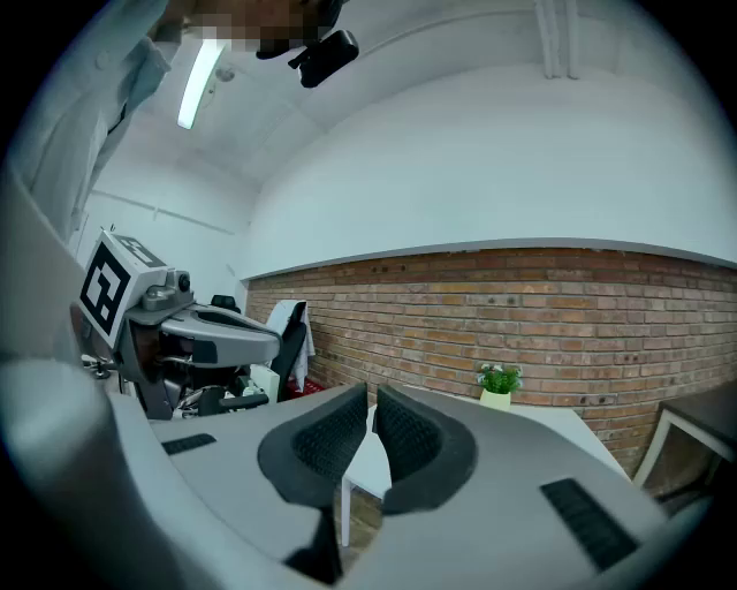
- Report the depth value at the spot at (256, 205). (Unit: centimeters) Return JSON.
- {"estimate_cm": 268.8}
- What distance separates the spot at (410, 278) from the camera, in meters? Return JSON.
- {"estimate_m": 0.975}
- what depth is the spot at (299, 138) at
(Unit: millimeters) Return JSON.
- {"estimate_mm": 1946}
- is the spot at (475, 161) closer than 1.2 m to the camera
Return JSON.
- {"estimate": true}
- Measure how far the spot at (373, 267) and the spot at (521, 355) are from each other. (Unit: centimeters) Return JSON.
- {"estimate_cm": 94.4}
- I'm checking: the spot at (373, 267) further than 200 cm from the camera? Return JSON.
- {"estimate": false}
